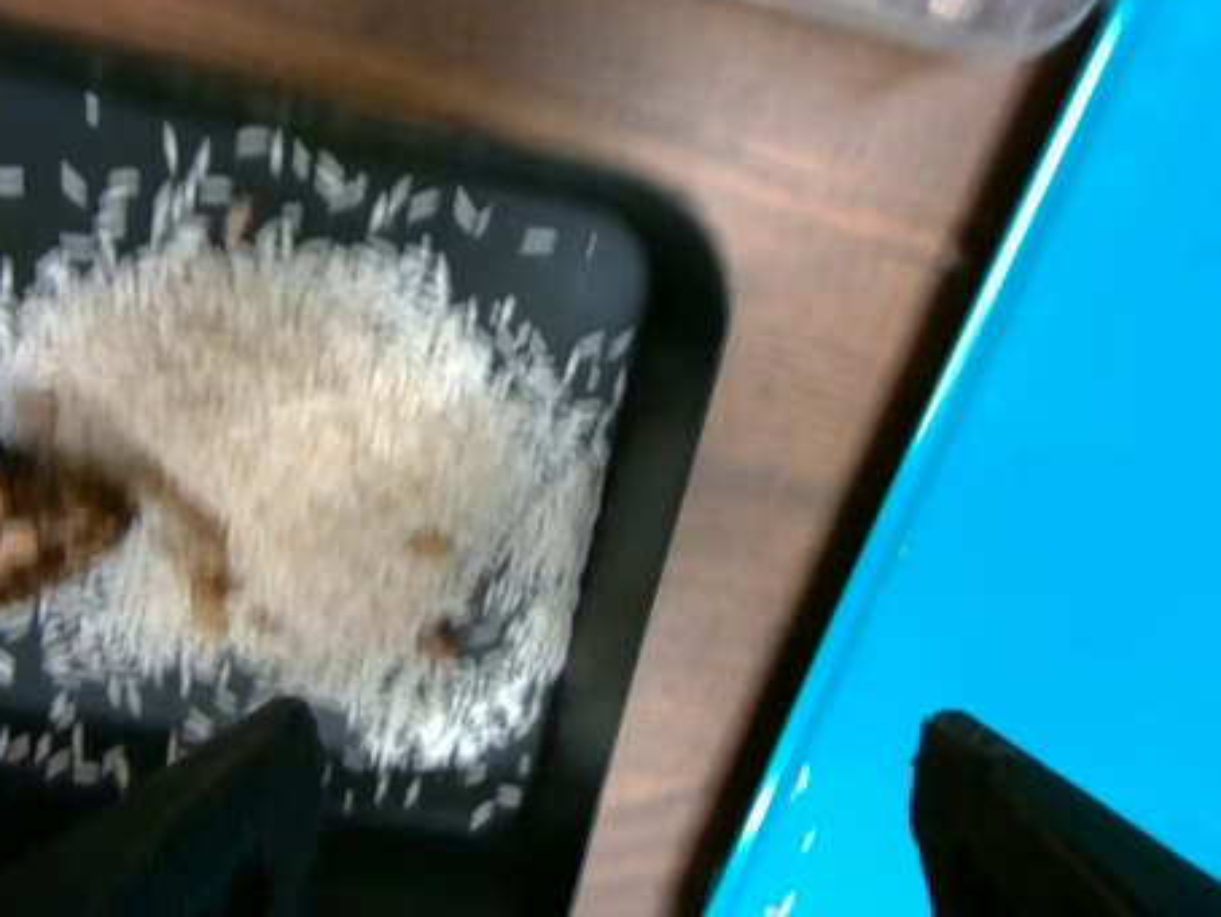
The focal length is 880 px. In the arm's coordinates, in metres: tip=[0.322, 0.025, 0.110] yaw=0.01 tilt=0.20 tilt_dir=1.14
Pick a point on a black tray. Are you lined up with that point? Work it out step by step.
Black tray: pixel (627, 275)
Where the gripper would land: (575, 446)
Gap right in the image ≈ 0.012 m
Gap up in the image ≈ 0.039 m
Image right, in the arm's axes = (cos(yaw), sin(yaw)) = (cos(0.01), sin(0.01)) = (1.000, 0.010)
Image up, in the arm's axes = (-sin(yaw), cos(yaw)) = (-0.010, 1.000)
Move = gap right · image right + gap up · image up = 0.012 · (1.000, 0.010) + 0.039 · (-0.010, 1.000) = (0.012, 0.039) m
New position = tip + move = (0.322, 0.025) + (0.012, 0.039) = (0.334, 0.064) m
Length of the move = √(0.012² + 0.039²) = 0.041 m
Lined up (within 0.02 m)? 0.041 ≥ 0.02, so no
